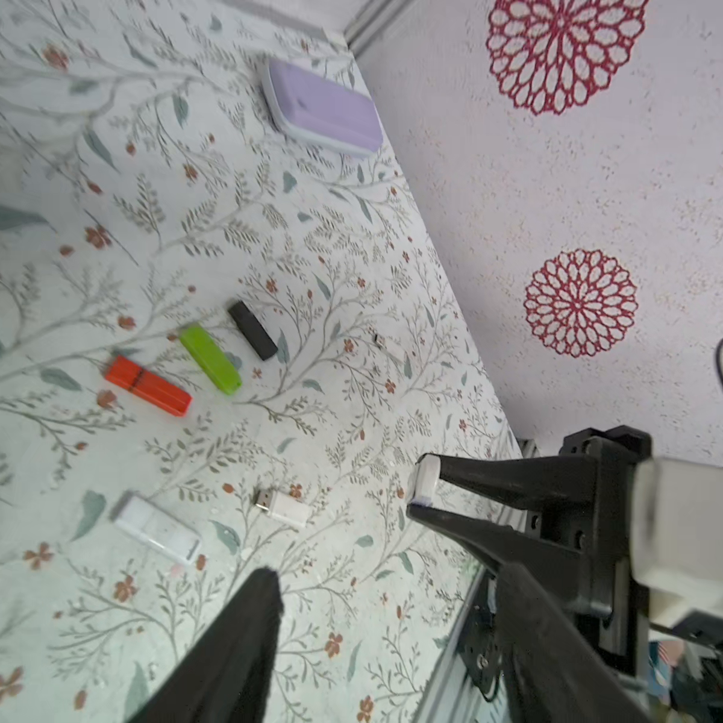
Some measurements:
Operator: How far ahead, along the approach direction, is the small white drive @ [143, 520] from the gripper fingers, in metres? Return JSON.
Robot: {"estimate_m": 0.125}
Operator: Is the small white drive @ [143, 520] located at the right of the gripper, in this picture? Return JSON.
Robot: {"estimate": false}
